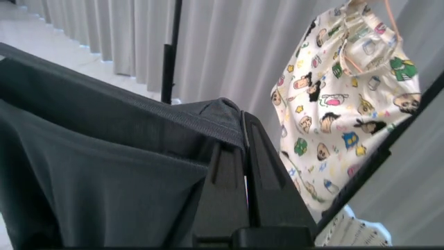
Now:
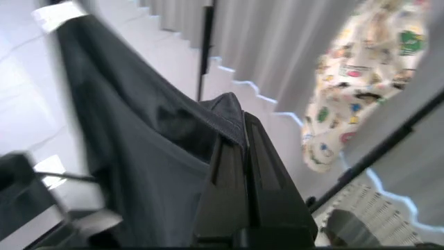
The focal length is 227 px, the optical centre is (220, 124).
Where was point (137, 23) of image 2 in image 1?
[88, 69]
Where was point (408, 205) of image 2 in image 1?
[382, 230]
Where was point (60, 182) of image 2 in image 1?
out of view
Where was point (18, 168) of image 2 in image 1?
out of view
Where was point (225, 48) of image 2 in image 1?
[184, 89]
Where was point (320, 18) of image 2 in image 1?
[275, 57]
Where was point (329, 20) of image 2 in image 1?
[283, 59]
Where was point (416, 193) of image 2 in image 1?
[386, 217]
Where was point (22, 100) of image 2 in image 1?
out of view
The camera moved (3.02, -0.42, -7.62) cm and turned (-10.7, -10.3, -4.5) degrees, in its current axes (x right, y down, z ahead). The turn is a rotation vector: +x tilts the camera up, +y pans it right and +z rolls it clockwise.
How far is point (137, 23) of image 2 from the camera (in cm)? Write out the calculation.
Match in image 1: (88, 69)
Lens distortion: small
Corrected for the turn = (88, 69) rotated by (10.7, 10.3, 4.5) degrees = (137, 19)
Parallax in y = 19 − 23 = -4 px, too small to triangulate
Depth ≈ 209.7 cm
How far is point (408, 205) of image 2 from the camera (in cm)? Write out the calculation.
Match in image 1: (382, 230)
Lens distortion: too large to triangulate
Depth ≈ 123.9 cm
